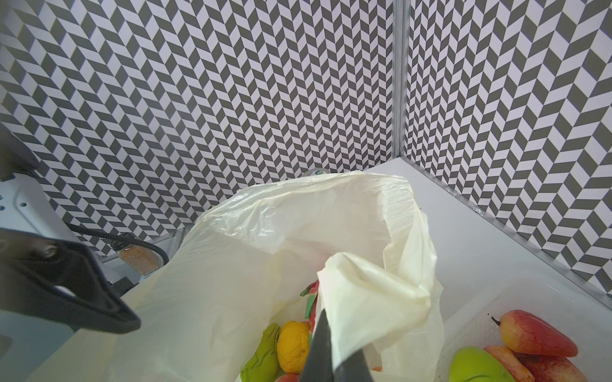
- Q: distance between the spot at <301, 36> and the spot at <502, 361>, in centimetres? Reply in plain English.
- Straight-line distance, the spot at <301, 36> to the spot at <502, 361>: 69.3 cm.
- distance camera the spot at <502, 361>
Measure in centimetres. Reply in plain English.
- The spot at <502, 361> lies at roughly 26.5 cm from the camera.
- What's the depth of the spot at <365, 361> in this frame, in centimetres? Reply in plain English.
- The depth of the spot at <365, 361> is 6.3 cm.
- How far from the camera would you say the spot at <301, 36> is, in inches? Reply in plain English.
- Measured from the camera, the spot at <301, 36> is 21.0 in away.
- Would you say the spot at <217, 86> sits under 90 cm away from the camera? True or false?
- true
